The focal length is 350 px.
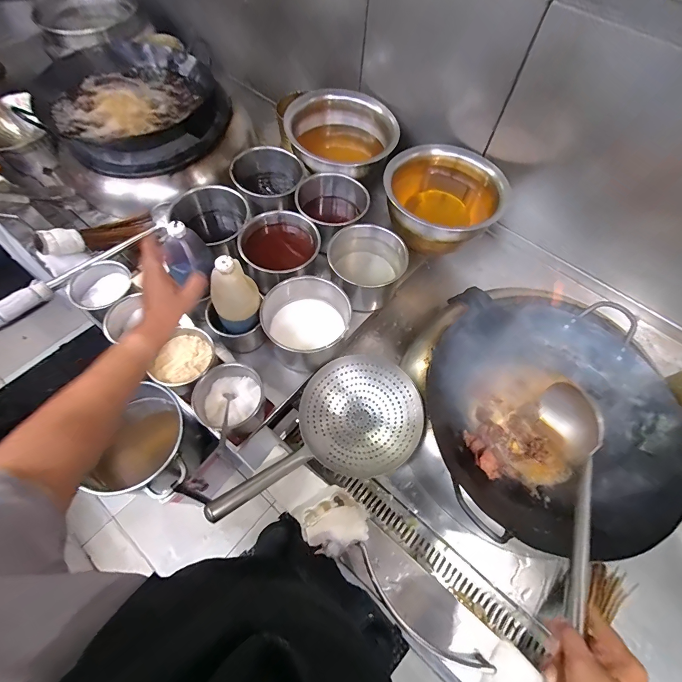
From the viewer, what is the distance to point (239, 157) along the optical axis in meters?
0.854

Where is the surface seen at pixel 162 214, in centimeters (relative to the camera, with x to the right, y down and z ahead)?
(-42.9, -30.5, 84.6)

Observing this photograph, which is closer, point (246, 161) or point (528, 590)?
point (528, 590)

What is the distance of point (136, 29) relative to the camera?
953 millimetres

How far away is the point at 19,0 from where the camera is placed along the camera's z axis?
3.308 feet

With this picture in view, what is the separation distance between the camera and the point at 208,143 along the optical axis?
94.3 cm

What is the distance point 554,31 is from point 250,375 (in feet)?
2.951

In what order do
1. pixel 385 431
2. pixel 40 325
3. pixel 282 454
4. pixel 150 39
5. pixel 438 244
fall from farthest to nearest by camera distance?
pixel 40 325 > pixel 150 39 > pixel 438 244 > pixel 385 431 > pixel 282 454

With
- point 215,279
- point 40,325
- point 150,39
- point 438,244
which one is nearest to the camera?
point 215,279

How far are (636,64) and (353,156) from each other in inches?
25.04

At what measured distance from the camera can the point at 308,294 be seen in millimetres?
746

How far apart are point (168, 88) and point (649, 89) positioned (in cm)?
112.4

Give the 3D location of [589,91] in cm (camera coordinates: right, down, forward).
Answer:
(52.4, -52.7, 74.3)

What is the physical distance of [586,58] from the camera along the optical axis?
28.00 inches

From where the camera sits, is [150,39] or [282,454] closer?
[282,454]

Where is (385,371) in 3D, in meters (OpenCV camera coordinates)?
(0.092, 0.063, 0.731)

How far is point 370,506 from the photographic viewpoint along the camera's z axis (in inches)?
27.18

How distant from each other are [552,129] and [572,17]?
19.2 centimetres

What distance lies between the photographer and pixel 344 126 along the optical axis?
950mm

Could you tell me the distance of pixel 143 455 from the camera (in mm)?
903

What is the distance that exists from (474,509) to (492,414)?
0.174m

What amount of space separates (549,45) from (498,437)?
0.784m

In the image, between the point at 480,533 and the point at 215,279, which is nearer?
the point at 215,279
